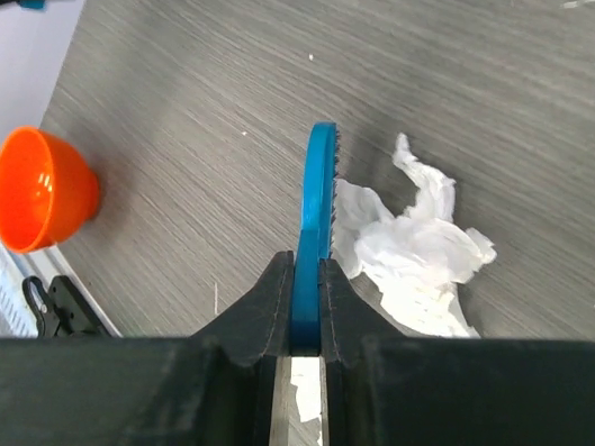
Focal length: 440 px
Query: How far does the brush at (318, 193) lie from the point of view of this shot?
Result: Estimated at 145 millimetres.
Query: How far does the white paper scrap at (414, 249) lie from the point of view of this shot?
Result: Estimated at 231 millimetres.
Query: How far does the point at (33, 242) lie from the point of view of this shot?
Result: Estimated at 403 millimetres.
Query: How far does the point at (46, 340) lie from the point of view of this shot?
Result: Estimated at 36 millimetres.
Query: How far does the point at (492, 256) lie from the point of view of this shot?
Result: Estimated at 221 millimetres.
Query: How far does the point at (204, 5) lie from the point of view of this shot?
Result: Estimated at 349 millimetres.
